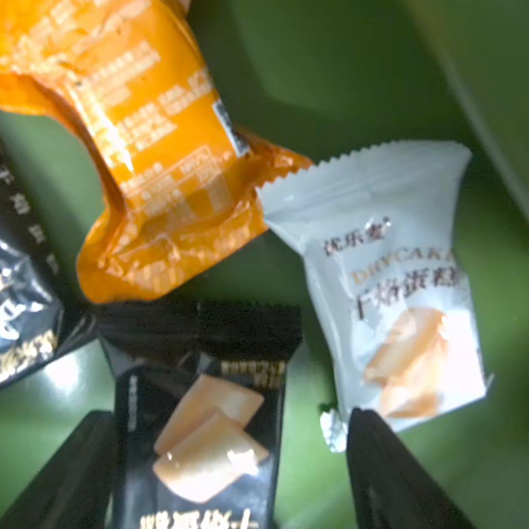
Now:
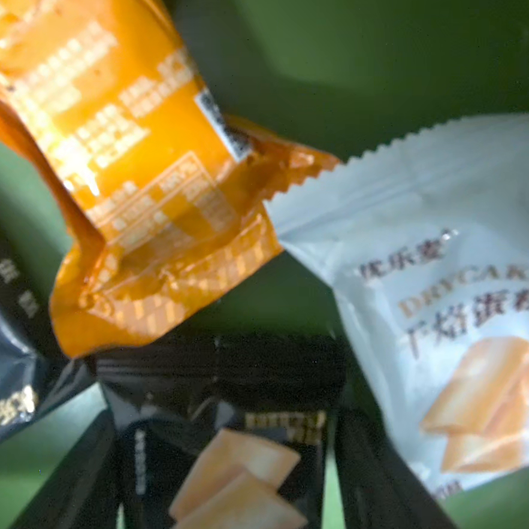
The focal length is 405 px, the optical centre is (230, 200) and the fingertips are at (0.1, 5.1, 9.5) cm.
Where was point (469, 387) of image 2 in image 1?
[399, 346]
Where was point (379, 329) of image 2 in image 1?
[336, 293]
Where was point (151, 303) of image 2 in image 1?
[157, 268]
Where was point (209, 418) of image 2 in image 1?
[191, 366]
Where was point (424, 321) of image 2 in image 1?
[368, 289]
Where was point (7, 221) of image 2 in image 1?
[37, 194]
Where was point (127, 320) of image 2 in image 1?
[137, 279]
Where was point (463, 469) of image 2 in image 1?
[393, 415]
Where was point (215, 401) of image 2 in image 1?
[196, 352]
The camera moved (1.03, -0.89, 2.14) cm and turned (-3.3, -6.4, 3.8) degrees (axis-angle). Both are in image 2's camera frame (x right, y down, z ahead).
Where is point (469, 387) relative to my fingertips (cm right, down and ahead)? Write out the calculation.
In image 1: (399, 346)
Lens distortion: small
Without the rotation = (399, 346) rotated by (3.3, 6.4, -3.8) degrees = (460, 314)
Shift in y = 314 - 387 = -73 px
Pixels from centre = 314 - 200 = 114 px
Depth = (focal length × move down - pixels from centre × move ahead) / shift = (405 × (-0.89) - 114 × 2.14) / (-73) = (-360.45 - 243.96) / (-73) = -604.41 / (-73) = 8.3 cm
Right of the camera ≈ 4.9 cm
Down from the camera ≈ 3.6 cm
From the fingertips = (right, down, depth) - fingertips = (4.9, 3.6, 8.3) - (0.1, 5.1, 9.5) = (4.8, -1.5, -1.2) cm
Between the fingers? no
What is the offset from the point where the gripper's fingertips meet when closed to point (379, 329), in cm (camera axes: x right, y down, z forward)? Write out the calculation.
In image 1: (336, 293)
Lens distortion: small
Without the rotation = (336, 293) rotated by (3.3, 6.4, -3.8) degrees = (390, 263)
Shift in y = 263 - 329 = -66 px
Pixels from centre = 263 - 200 = 63 px
Depth = (focal length × move down - pixels from centre × move ahead) / shift = (405 × (-0.89) - 63 × 2.14) / (-66) = (-360.45 - 134.82) / (-66) = -495.27 / (-66) = 7.5 cm
Right of the camera ≈ 2.8 cm
Down from the camera ≈ 2.2 cm
From the fingertips = (right, down, depth) - fingertips = (2.8, 2.2, 7.5) - (0.1, 5.1, 9.5) = (2.7, -2.9, -2.0) cm
Between the fingers? no
